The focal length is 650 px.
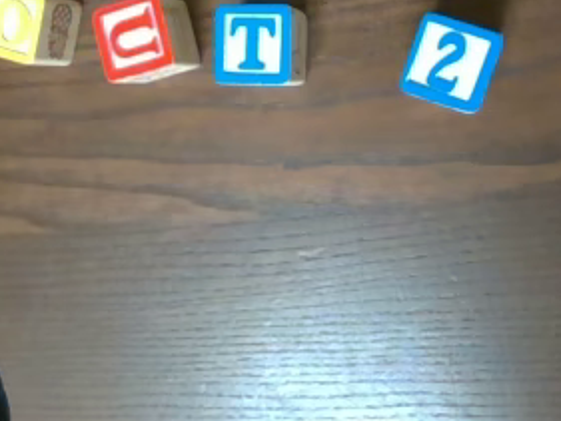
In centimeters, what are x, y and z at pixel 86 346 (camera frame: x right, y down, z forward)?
(-9.3, 6.5, 32.1)

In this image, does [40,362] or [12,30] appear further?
[40,362]

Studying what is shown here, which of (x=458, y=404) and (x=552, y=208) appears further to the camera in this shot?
(x=458, y=404)

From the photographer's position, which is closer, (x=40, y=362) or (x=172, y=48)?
(x=172, y=48)

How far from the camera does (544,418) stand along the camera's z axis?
27.3cm

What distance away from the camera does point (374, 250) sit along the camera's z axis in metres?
0.278

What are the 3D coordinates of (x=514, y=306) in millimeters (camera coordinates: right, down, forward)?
(96, 39, 268)

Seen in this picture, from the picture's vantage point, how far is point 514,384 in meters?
0.274

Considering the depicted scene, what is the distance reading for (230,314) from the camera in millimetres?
300

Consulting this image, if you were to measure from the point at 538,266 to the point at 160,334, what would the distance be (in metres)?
0.171

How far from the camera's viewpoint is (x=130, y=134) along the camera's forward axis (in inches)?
11.64

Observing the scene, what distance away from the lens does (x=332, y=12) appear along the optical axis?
26.4cm

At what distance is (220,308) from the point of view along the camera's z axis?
0.300 metres

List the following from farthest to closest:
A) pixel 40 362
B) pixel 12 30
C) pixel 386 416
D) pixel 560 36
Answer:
pixel 40 362 > pixel 386 416 > pixel 12 30 > pixel 560 36

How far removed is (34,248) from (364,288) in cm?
16.0

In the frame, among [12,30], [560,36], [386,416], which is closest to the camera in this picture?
[560,36]

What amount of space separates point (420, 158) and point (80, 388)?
19.8 cm

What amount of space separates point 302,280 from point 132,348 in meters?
0.091

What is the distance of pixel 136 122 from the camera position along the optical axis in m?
0.294

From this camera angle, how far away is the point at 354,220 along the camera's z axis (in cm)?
27.8

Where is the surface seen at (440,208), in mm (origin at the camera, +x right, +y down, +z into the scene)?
(66, -1, 268)

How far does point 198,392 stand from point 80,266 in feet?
0.267

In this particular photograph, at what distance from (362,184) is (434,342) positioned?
74mm
